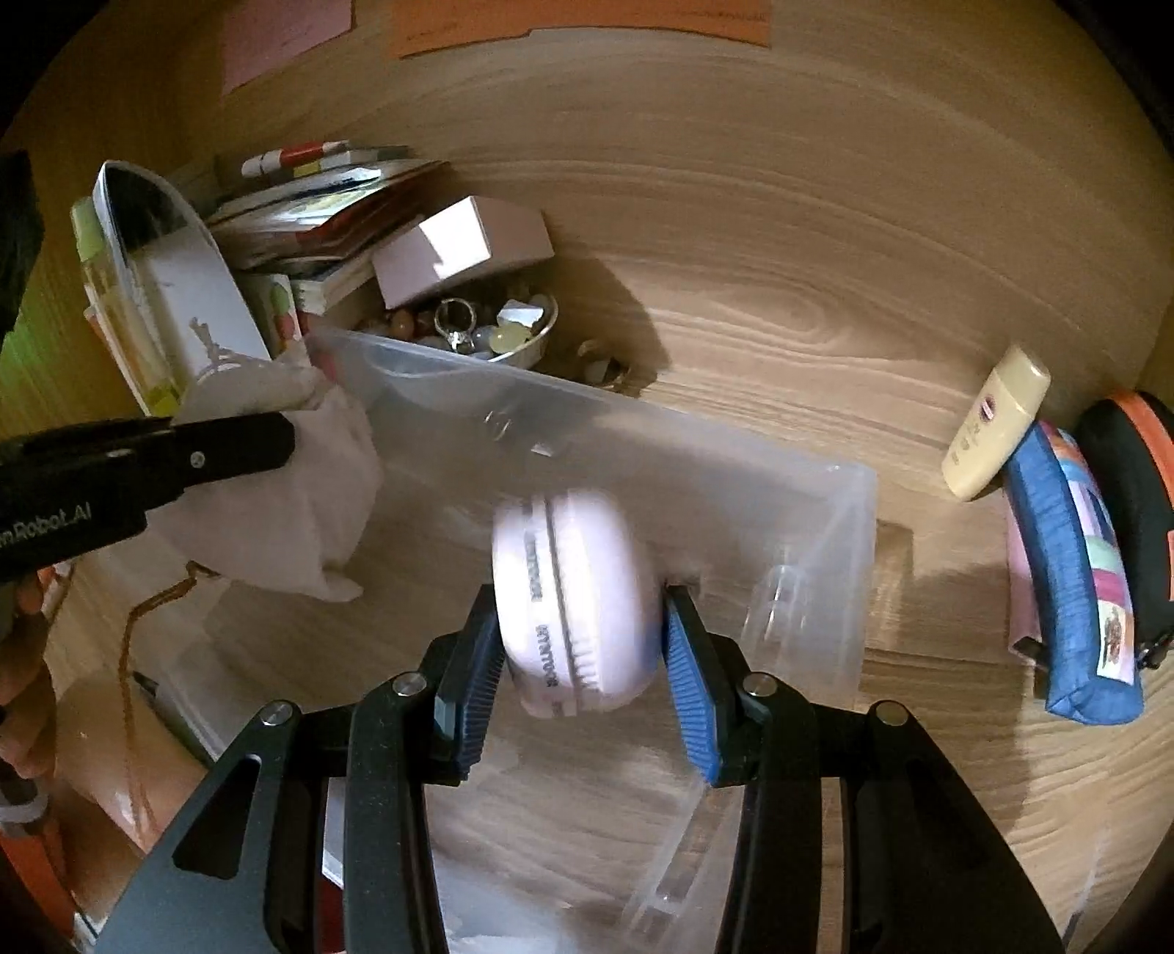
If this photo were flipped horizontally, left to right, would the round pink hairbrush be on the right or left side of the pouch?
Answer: Left
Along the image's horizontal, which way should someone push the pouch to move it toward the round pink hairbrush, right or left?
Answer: Right
